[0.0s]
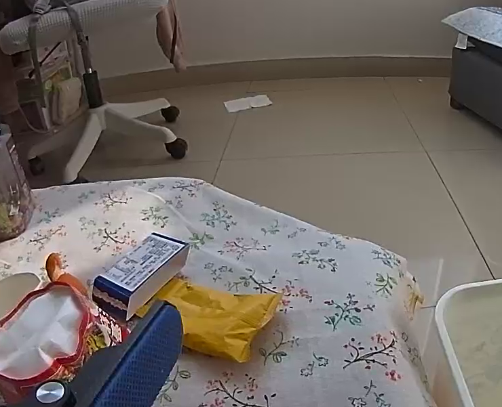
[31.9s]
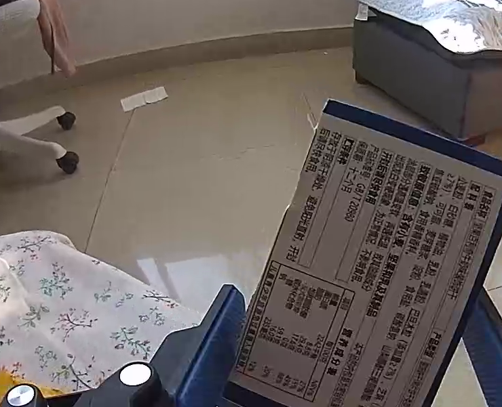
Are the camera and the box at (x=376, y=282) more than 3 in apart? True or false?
true
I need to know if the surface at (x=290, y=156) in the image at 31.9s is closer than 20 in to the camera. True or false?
false
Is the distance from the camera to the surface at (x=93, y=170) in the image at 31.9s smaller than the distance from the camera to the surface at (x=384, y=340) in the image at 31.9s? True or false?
false
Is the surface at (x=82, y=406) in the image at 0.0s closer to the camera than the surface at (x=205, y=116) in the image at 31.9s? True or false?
true
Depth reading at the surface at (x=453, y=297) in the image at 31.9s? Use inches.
3.7
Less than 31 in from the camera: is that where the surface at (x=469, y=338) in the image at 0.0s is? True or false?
true
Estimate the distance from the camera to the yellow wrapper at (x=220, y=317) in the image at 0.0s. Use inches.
13.3
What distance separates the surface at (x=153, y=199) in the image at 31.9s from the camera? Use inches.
38.6
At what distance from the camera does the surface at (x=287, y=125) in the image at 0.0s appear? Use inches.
53.3
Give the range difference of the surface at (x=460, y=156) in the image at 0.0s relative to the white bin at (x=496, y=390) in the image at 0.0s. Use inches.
25.1
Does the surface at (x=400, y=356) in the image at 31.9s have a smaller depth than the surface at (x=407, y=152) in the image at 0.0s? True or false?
true
